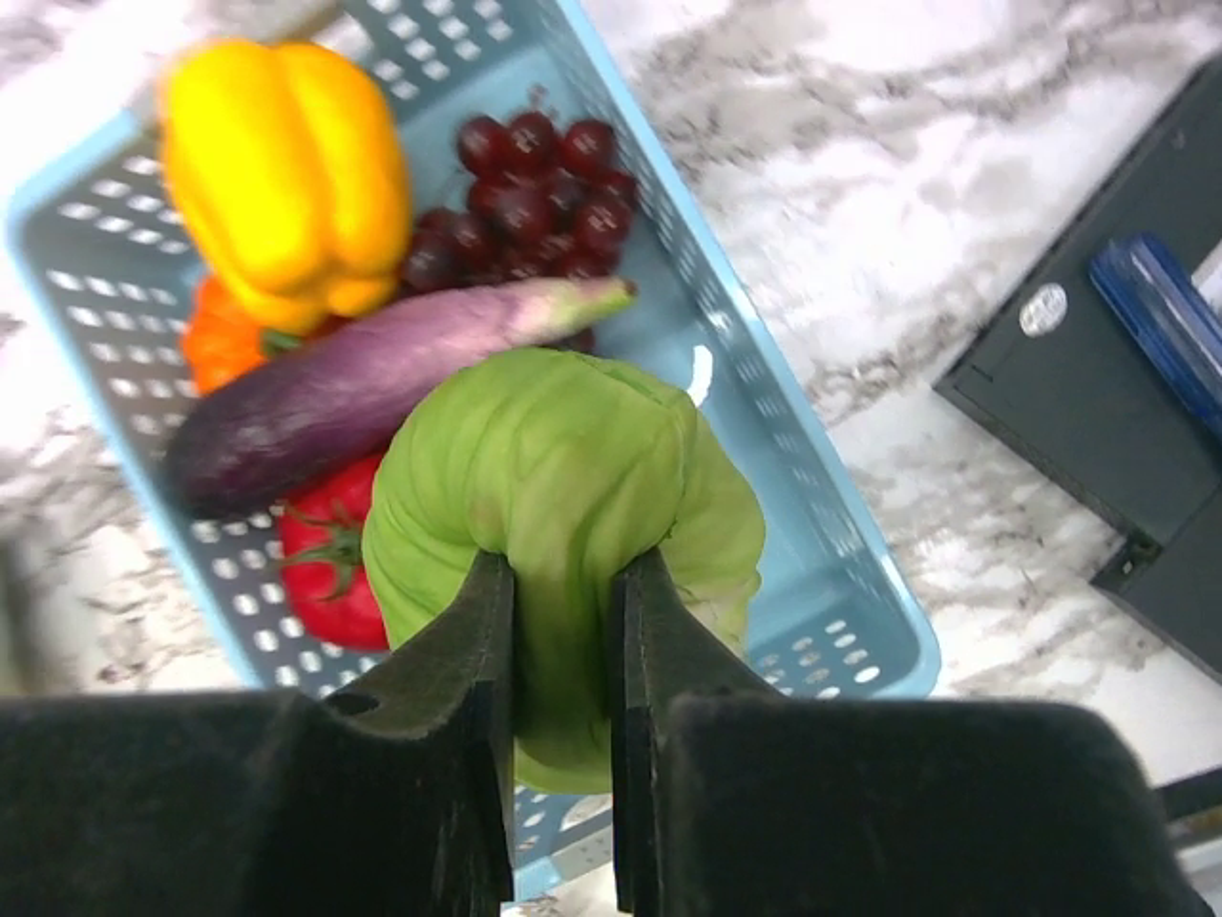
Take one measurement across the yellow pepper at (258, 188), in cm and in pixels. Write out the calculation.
Actual size ≈ 7.5 cm
Edges: (182, 214), (398, 142)
Apparent size = √((398 − 182)² + (214 − 142)²) = 228 px
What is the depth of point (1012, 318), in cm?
27.8
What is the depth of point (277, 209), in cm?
22.0
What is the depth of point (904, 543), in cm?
31.1
